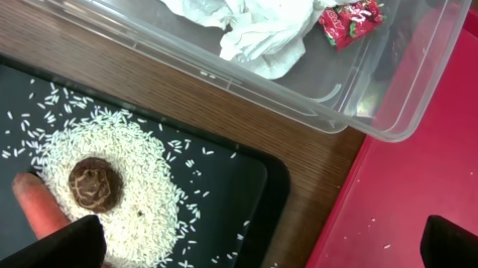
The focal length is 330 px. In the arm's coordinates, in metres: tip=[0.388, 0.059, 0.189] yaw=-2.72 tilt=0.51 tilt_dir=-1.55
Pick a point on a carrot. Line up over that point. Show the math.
Carrot: at (44, 215)
Where the gripper would land: (216, 156)
Error right in the image ~ -0.129 m
Error up in the image ~ -0.041 m
Image right, in the arm's axes = (cos(yaw), sin(yaw)) = (cos(-2.72), sin(-2.72)) = (-0.912, -0.409)
Image up, in the arm's axes = (-sin(yaw), cos(yaw)) = (0.409, -0.912)
Move = error right * image right + error up * image up = -0.129 * (-0.912, -0.409) + (-0.041) * (0.409, -0.912) = (0.101, 0.090) m
Goal = tip + move = (0.388, 0.059) + (0.101, 0.090) = (0.489, 0.149) m
Length of the move = sqrt(0.101**2 + 0.090**2) = 0.135 m
Lined up to begin with (within 0.02 m)? 0.135 >= 0.02, so no
